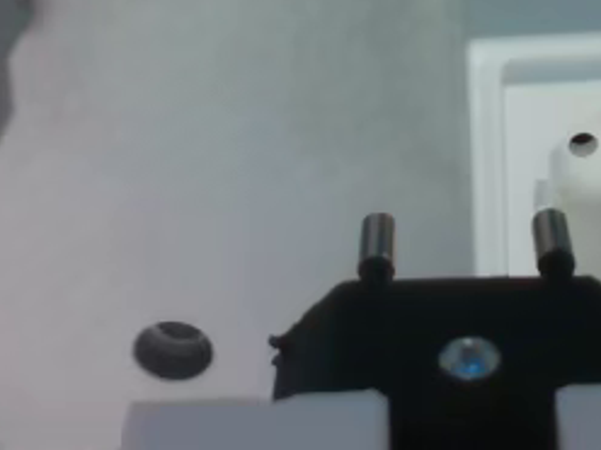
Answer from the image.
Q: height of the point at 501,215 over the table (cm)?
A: It's 4.8 centimetres up.
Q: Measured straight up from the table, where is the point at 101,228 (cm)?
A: Its height is 0.0 centimetres.
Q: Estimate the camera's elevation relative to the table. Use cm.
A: The camera is at 26.0 centimetres.
